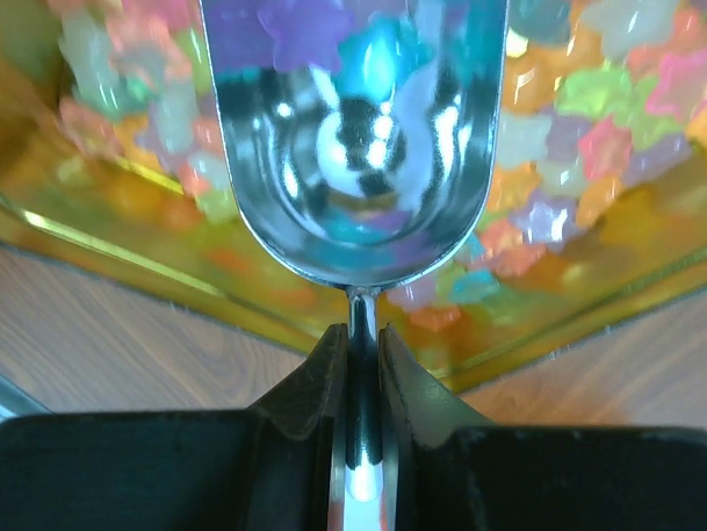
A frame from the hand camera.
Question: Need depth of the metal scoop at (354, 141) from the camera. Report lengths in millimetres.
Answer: It's 107 millimetres away.

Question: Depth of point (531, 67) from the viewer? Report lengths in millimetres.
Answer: I'd say 116 millimetres.

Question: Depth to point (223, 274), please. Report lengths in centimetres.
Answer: Roughly 16.0 centimetres.

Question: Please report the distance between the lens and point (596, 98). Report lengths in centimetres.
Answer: Maybe 12.1 centimetres.

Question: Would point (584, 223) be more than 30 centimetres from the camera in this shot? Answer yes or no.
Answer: no

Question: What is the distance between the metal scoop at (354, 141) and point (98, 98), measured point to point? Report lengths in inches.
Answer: Estimated: 3.3 inches.

